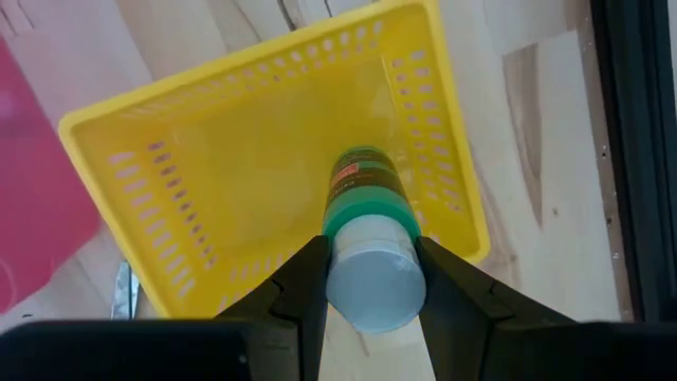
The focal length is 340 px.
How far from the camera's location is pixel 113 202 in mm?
146

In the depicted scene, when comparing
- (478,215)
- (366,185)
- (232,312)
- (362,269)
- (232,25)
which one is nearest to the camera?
(232,312)

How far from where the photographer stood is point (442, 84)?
13.1 cm

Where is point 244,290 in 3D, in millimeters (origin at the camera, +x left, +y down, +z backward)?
(52, 55, -191)

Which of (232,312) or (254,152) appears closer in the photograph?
(232,312)

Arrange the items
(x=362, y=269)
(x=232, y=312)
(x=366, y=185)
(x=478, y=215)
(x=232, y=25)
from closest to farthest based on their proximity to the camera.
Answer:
1. (x=232, y=312)
2. (x=362, y=269)
3. (x=366, y=185)
4. (x=478, y=215)
5. (x=232, y=25)

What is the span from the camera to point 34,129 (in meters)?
0.190

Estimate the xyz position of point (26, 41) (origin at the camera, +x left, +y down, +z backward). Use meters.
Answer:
(0.163, -0.079, -0.179)

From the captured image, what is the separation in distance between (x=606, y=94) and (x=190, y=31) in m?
0.225

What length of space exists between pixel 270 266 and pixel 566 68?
0.652ft

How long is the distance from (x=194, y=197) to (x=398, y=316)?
148 millimetres

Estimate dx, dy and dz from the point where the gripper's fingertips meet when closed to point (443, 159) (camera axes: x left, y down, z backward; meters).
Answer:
(-0.037, -0.033, -0.047)

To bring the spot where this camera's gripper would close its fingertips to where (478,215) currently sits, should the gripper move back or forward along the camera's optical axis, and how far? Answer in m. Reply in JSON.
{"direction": "forward", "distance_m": 0.039}

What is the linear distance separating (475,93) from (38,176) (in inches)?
9.97

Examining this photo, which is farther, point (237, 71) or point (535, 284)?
point (535, 284)

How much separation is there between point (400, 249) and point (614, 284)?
0.215 m

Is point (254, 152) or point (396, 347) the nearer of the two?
point (254, 152)

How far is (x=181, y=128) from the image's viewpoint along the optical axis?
18.8cm

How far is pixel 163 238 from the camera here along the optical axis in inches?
6.60

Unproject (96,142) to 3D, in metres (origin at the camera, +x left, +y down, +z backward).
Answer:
(0.102, -0.021, -0.144)

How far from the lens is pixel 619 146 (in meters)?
0.191

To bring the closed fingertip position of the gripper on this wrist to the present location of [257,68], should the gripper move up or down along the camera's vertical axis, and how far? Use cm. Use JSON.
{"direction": "up", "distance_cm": 6.9}

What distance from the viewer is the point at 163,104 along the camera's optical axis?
0.485 feet

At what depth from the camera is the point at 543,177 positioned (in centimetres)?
20.1

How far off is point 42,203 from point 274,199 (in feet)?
0.454

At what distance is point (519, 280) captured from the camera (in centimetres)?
22.1

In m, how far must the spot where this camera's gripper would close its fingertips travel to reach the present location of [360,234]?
0.016
